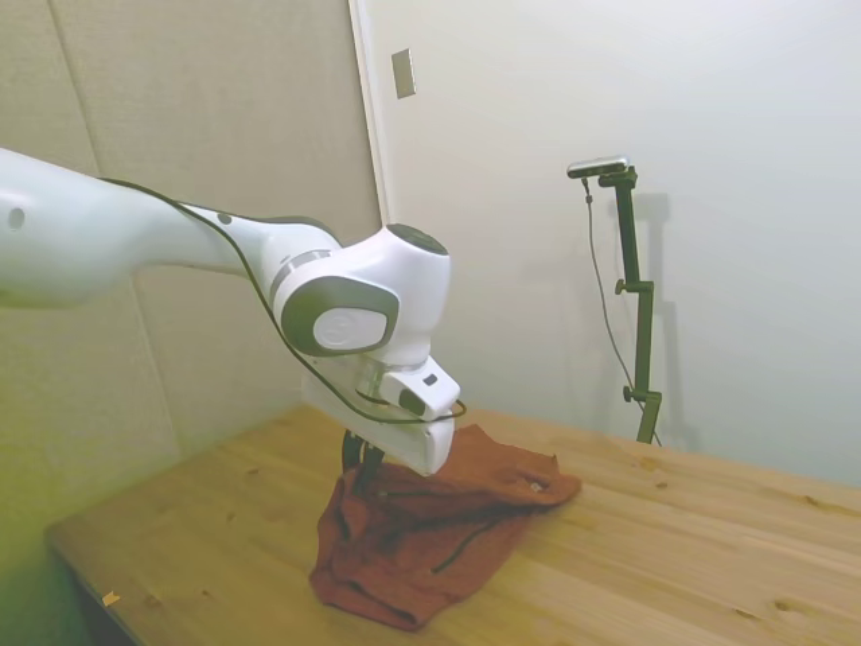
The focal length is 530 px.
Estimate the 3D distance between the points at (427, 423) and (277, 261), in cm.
22.7
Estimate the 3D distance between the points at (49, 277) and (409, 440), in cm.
37.0
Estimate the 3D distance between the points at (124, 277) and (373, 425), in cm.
30.4
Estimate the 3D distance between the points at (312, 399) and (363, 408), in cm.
7.8
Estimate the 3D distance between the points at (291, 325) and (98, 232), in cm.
16.5
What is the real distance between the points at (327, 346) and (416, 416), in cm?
13.6
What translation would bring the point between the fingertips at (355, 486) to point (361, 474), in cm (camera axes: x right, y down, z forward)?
1.0, -2.3, -2.7
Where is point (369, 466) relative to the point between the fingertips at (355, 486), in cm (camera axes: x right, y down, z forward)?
2.2, -3.6, -3.8
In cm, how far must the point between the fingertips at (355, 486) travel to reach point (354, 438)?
8.0
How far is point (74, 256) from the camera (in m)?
0.36
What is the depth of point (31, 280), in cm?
35.4
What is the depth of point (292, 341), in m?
0.49
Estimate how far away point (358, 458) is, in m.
0.66
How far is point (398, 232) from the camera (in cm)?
51.6
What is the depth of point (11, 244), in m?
0.34
